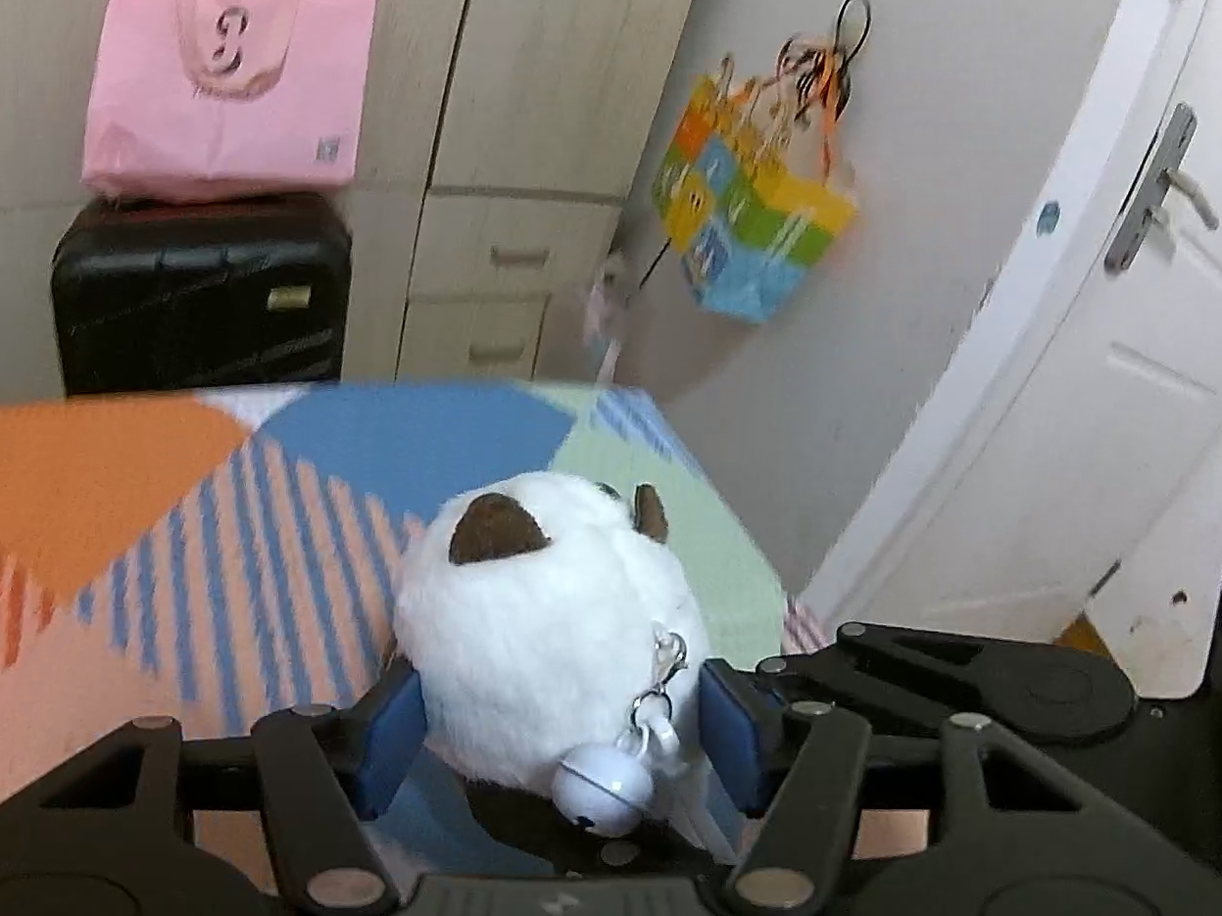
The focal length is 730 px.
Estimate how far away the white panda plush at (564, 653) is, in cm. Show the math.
True span ≈ 6.3 cm
Endpoints: (399, 648), (704, 659)
Span in pixels = √((704 − 399)² + (659 − 648)²) = 305 px
Distance = focal length × true span / span in pixels = 730 × 6.3 / 305 = 15.1 cm
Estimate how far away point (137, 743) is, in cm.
8.5
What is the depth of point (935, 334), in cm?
64.9
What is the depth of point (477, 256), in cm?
108.6
